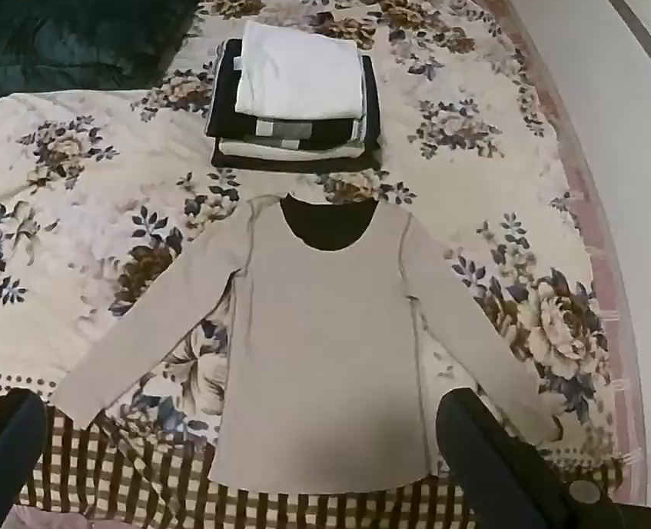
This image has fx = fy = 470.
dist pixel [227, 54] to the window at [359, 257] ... window not visible
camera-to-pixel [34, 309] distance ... 0.646 metres
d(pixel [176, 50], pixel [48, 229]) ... 0.507 metres
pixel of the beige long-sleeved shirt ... [326, 347]
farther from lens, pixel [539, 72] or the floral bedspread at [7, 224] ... pixel [539, 72]
